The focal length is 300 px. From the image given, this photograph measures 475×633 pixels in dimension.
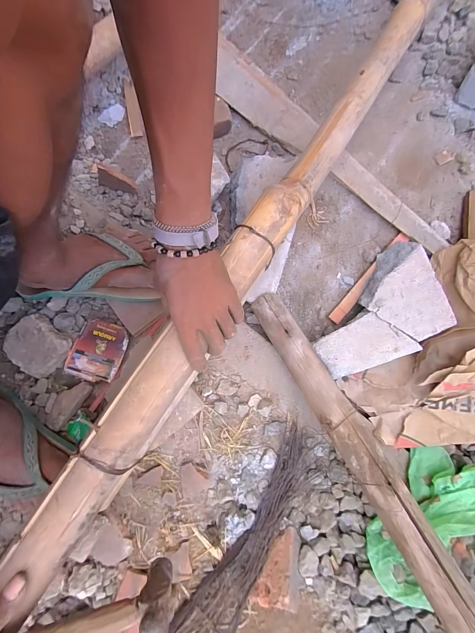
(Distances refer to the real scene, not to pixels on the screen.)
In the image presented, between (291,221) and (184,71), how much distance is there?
214 millimetres

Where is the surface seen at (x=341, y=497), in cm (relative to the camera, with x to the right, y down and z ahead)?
(16.7, 28.9, 47.5)

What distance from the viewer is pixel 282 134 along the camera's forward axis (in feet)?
1.98

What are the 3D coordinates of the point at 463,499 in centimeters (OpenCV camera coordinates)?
(34.1, 27.6, 44.7)

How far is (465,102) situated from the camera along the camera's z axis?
0.63 metres

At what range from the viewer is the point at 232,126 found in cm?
62.4

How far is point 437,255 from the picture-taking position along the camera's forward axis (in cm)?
56.9

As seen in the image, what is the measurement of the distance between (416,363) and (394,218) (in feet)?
0.93

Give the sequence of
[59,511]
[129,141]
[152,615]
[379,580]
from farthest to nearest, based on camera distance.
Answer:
[129,141] → [379,580] → [59,511] → [152,615]

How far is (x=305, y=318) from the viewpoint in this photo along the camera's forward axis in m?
0.58

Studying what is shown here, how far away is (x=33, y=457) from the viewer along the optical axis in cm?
41.3

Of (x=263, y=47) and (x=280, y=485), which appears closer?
(x=280, y=485)

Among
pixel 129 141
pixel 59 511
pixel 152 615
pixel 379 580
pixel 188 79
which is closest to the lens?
pixel 188 79

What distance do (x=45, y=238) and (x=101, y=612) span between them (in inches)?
16.11

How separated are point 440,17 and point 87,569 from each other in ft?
4.18

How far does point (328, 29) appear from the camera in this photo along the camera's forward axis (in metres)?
0.66

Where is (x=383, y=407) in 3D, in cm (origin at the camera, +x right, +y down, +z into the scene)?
(26.0, 16.2, 52.9)

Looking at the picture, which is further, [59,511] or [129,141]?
[129,141]

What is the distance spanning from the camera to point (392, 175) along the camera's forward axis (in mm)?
618

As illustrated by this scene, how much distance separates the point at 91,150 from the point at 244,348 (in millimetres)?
521

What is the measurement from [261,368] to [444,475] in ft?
1.07

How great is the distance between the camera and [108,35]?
0.51 metres

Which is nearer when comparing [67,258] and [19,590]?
[19,590]
